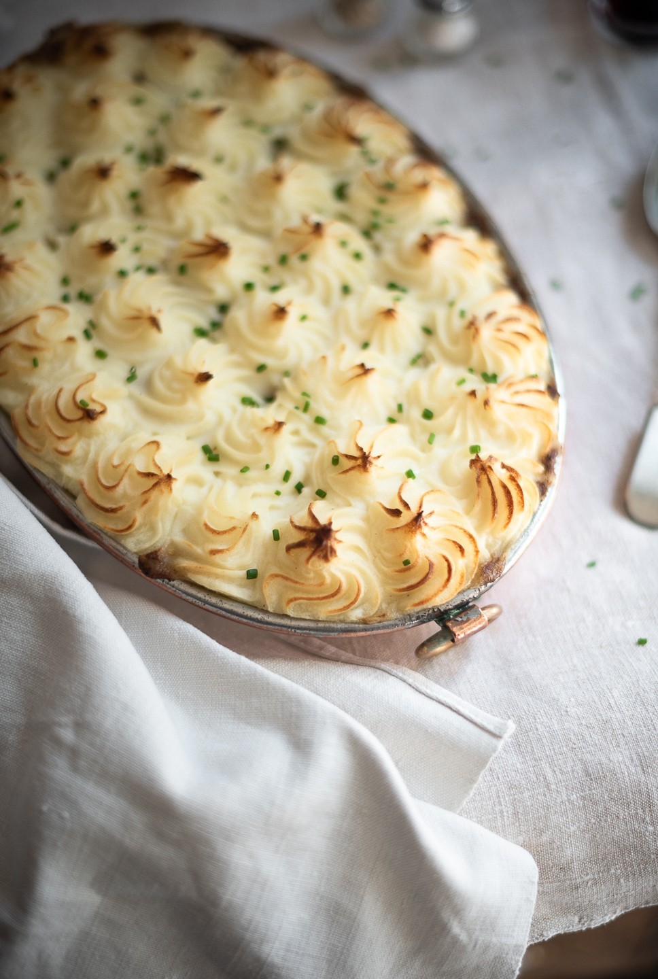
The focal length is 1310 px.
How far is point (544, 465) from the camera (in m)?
0.52
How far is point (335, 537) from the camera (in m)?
0.49
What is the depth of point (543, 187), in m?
0.67
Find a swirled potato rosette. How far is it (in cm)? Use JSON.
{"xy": [140, 489], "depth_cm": 50.4}
